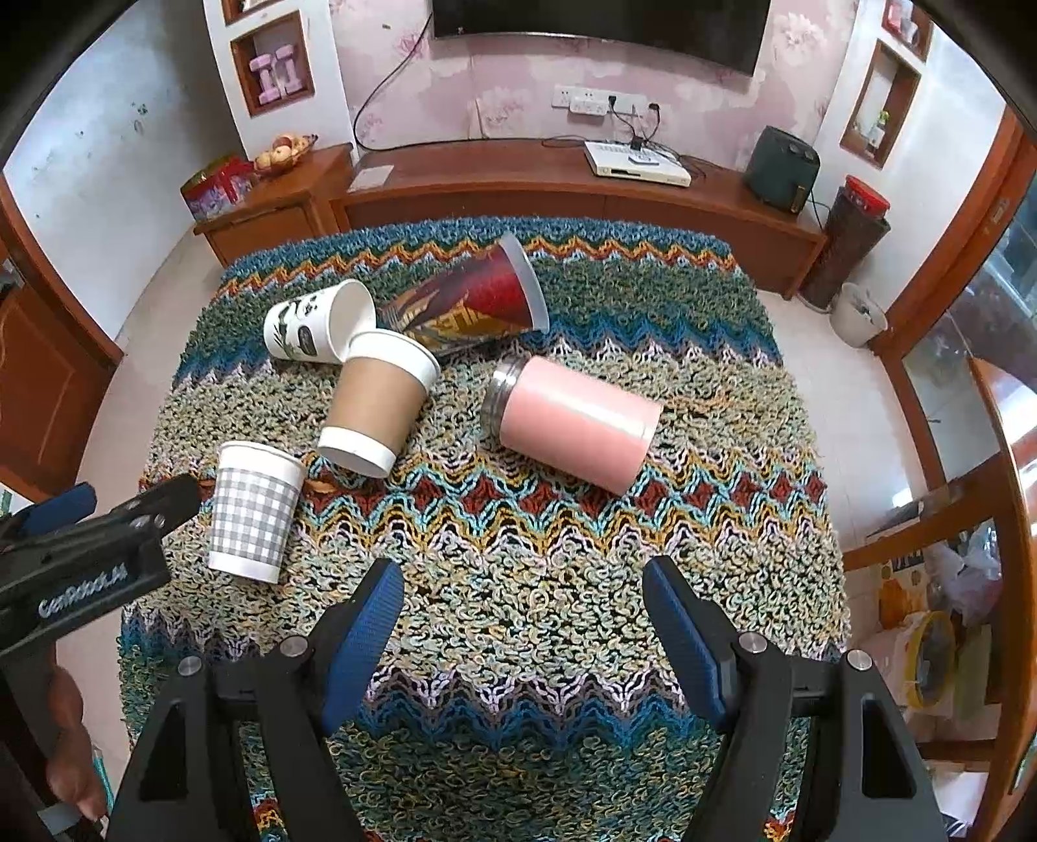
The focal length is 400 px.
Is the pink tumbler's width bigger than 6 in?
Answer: No
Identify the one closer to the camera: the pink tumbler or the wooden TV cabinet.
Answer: The pink tumbler
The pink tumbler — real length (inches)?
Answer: 4.1 in
